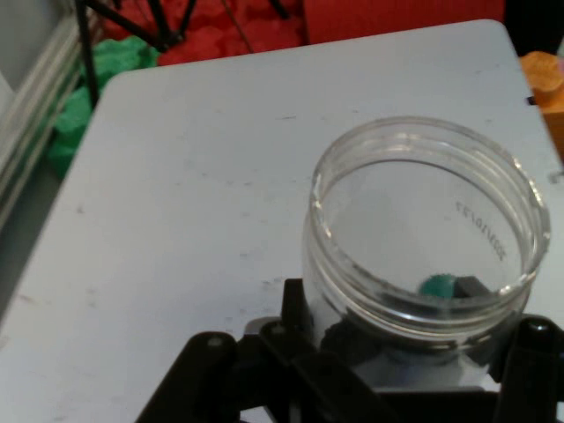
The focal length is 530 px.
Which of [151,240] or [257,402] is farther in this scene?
[151,240]

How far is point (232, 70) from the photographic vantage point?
801 millimetres

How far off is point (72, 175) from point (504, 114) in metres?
0.544

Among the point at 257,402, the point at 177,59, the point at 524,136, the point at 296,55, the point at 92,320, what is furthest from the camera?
the point at 177,59

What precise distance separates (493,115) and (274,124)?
0.266 meters

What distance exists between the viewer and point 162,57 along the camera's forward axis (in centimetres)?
96.0

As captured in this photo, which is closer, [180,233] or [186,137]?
[180,233]

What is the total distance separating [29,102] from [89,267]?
0.418 m

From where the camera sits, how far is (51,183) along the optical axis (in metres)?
1.003

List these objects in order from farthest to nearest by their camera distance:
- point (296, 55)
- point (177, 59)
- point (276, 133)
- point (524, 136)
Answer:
point (177, 59)
point (296, 55)
point (276, 133)
point (524, 136)

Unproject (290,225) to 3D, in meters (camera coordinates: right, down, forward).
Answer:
(0.009, 0.015, 0.580)

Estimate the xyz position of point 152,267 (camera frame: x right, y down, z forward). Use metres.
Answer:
(-0.140, 0.061, 0.579)

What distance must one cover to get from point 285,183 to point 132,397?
0.281m

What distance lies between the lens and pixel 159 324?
1.736 ft

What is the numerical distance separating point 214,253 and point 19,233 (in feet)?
1.570

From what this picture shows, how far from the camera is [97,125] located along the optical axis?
0.773 meters

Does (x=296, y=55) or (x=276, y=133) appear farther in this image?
(x=296, y=55)

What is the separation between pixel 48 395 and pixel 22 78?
0.640 meters

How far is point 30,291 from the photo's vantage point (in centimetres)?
58.8

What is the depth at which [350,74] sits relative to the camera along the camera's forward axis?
2.409 ft

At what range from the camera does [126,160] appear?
70.7cm

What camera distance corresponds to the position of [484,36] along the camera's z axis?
72.8cm

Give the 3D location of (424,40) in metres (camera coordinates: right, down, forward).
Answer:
(0.198, -0.238, 0.749)
